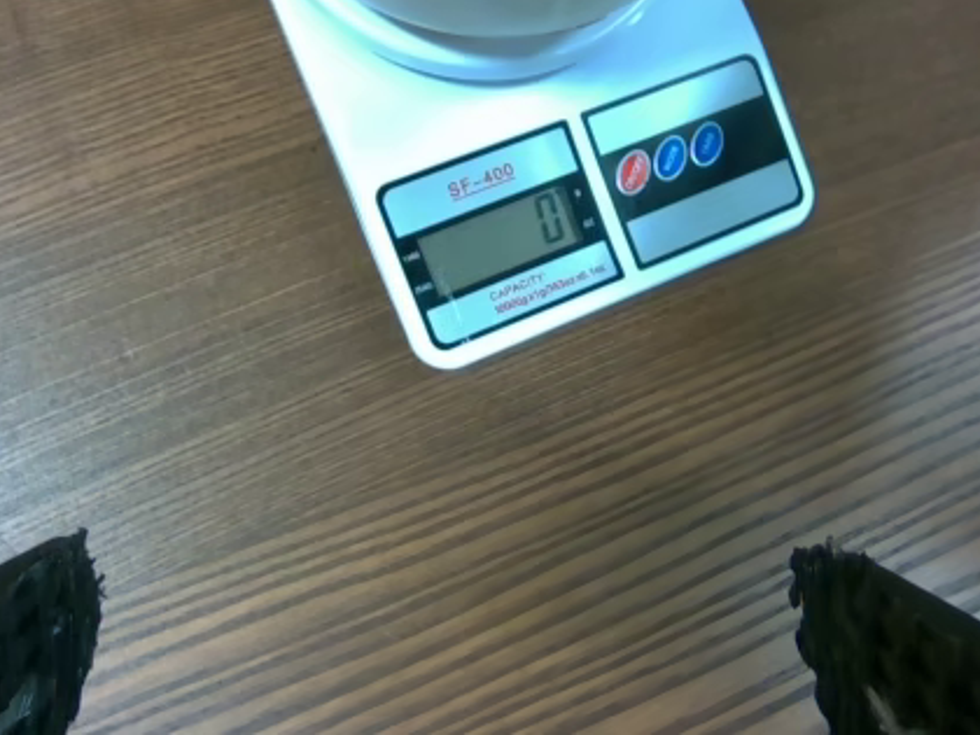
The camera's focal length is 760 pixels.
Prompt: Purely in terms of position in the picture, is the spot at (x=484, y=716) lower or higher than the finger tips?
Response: lower

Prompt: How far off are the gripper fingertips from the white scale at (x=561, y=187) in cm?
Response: approximately 17.2 cm

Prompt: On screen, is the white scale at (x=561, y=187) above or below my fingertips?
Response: above

